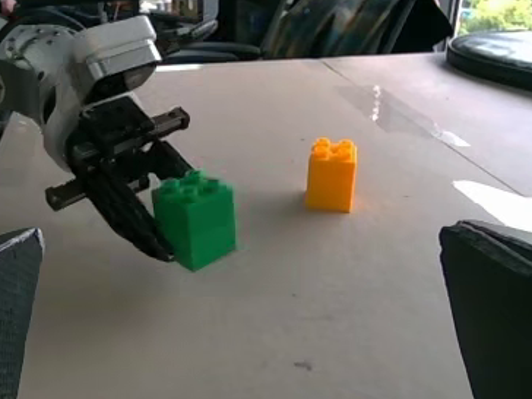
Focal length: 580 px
Measured across, the yellow cube @ (331, 171) comes to 3.1 centimetres.
In reality, the green cube @ (195, 209) is 4.3 centimetres wide.
Measured end to end, the yellow cube @ (331, 171) is approximately 4.6 centimetres.
Comparing how far the yellow cube @ (331, 171) and the green cube @ (195, 209) are from the camera, the farther is the yellow cube.
Measured point to point, the yellow cube @ (331, 171) and the green cube @ (195, 209) are 12.3 centimetres apart.
